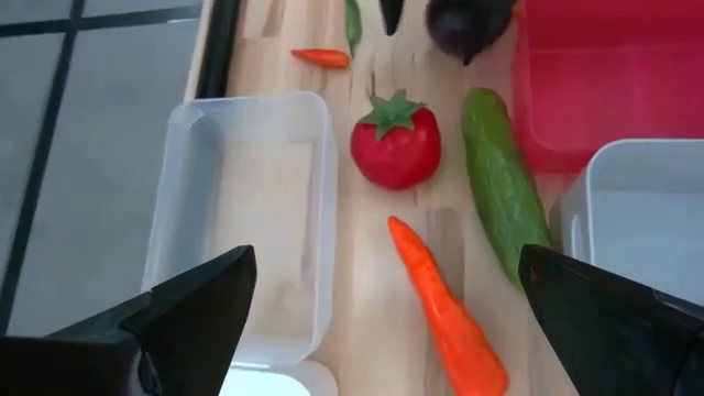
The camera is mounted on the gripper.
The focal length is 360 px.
Which is the more distant of the spot at 205,273 and the green cucumber at 501,187?
=> I think the green cucumber at 501,187.
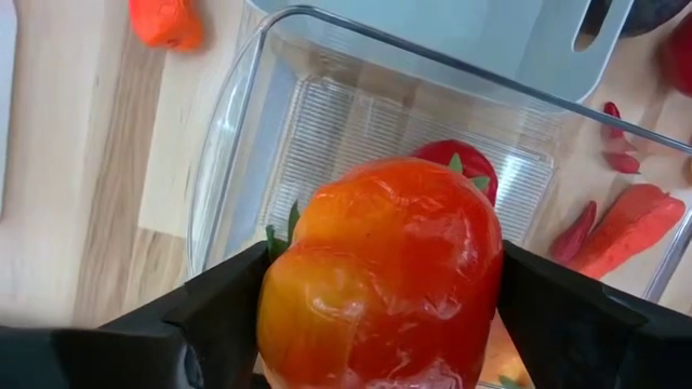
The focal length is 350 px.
Which is the more distant of the red-orange tomato at 381,283 and the spot at 647,203?
=> I think the spot at 647,203.
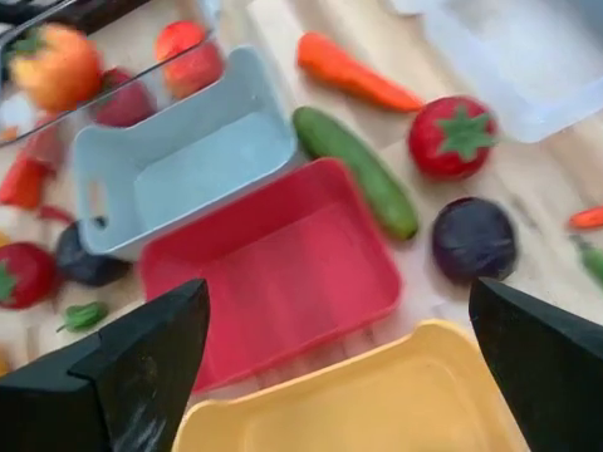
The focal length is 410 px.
Which is the more distant of the cucumber at 354,170 and the spot at 25,163?
=> I think the spot at 25,163.
